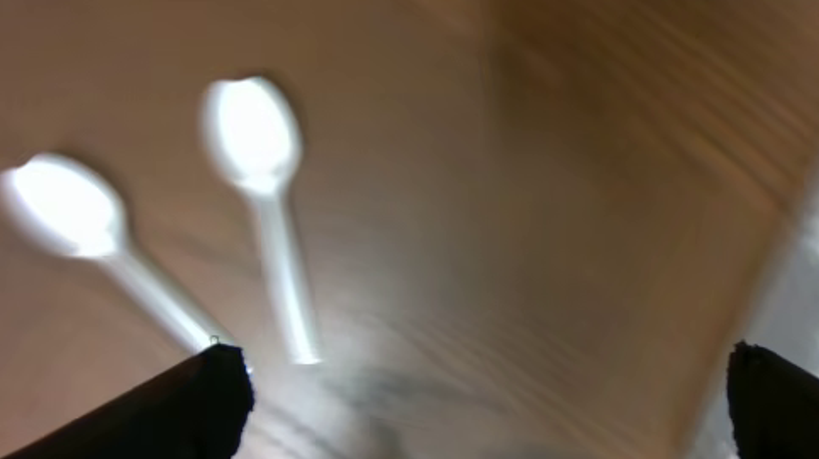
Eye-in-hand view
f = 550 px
**If the gripper moves 30 cm in the direction it points, is it still short of the white utensil handle near (284, 268), or not? Write 1 for yes and 0 for no.**
0

**how far ahead along the gripper direction is the white spoon near (250, 124)
Roughly is fine.**
Roughly 23 cm.

**The white spoon near (250, 124): left or right of the hand?**
left

**do i go right to grab the white utensil handle near (284, 268)? Write 1 for yes and 0 for no.**
0

